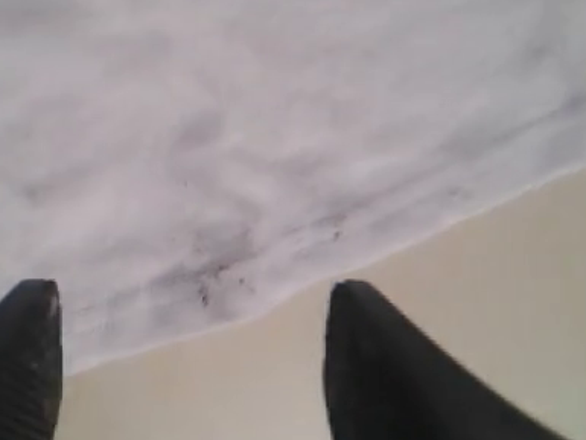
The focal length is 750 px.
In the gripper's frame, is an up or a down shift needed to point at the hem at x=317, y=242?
down
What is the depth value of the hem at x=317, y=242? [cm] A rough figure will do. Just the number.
26
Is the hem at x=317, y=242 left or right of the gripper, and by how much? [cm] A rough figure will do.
right by 4
